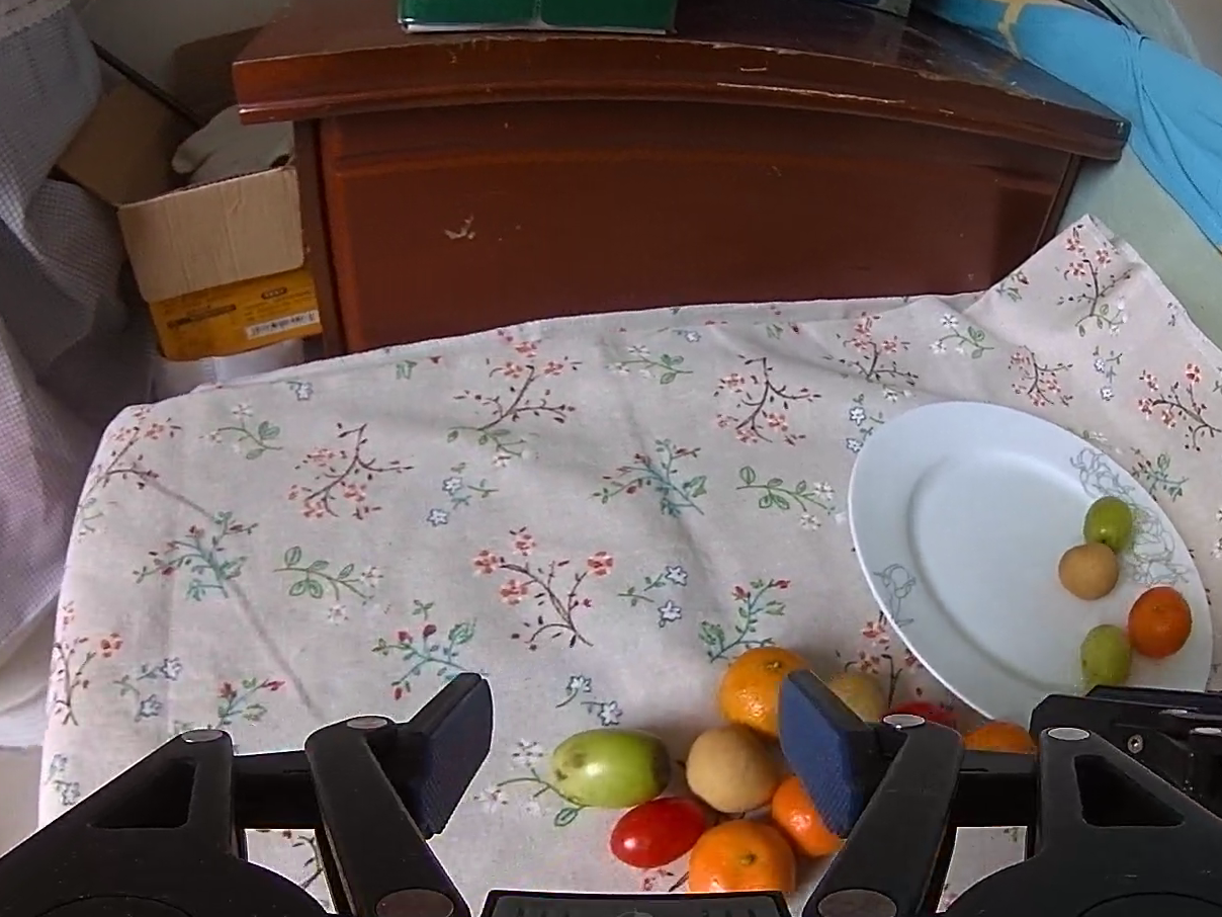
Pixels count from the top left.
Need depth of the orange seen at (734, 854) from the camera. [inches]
roughly 8.2 inches

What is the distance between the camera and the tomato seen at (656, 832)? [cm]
roughly 21.8 centimeters

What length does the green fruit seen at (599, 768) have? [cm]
roughly 3.8 centimeters

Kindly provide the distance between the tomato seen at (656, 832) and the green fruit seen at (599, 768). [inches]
roughly 1.1 inches

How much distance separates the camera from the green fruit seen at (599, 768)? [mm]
roughly 223 millimeters

